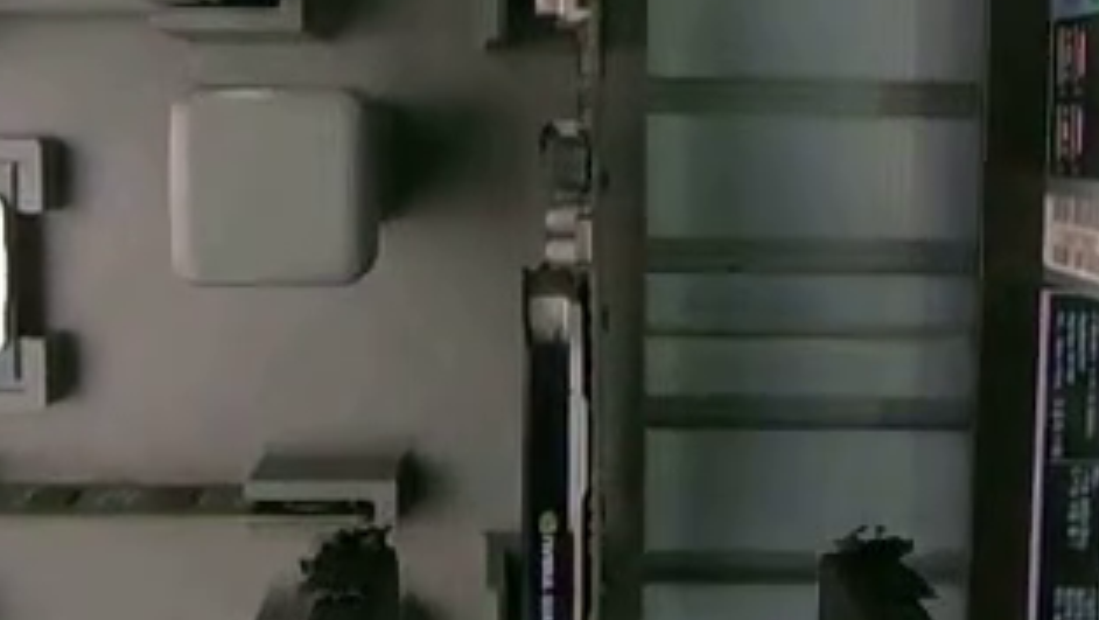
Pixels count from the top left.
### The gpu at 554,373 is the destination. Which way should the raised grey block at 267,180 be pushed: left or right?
right

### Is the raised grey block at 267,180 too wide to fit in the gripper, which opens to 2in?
no

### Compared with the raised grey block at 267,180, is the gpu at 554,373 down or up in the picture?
down

